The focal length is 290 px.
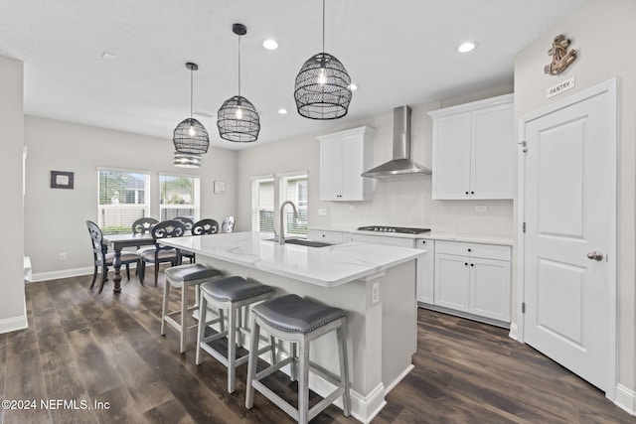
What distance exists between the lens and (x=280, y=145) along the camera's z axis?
20.5 ft

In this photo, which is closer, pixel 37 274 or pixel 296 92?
pixel 296 92

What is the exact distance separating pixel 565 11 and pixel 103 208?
22.2ft

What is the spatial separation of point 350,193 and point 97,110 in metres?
4.03

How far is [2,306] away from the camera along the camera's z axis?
2787 millimetres

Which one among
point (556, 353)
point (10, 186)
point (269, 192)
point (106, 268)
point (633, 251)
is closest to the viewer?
point (633, 251)

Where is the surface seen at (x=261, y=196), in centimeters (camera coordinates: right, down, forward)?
(-134, -38, 686)

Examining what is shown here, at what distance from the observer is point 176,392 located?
1903mm

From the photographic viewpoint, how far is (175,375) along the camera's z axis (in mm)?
2092

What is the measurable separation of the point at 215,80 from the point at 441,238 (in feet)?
10.5

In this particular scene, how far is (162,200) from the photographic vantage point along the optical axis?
6027 millimetres

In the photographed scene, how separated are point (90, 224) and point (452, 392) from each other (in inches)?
190

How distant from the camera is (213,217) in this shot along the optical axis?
6840 mm

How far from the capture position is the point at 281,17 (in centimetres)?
221

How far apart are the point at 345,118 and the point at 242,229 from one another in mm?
3900

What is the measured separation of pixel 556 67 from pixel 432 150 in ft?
5.09

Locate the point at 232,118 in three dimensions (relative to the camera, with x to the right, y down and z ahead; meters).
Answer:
(-0.70, -0.76, 2.34)

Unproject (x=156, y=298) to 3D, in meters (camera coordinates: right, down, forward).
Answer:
(-2.16, 1.16, 3.83)

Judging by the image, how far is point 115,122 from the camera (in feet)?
16.1

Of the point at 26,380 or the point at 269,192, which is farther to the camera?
the point at 269,192

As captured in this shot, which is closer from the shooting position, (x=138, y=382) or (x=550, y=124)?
(x=138, y=382)

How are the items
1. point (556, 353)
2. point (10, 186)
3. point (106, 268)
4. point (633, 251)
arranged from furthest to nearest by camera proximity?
point (106, 268)
point (10, 186)
point (556, 353)
point (633, 251)

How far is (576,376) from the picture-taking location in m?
2.11
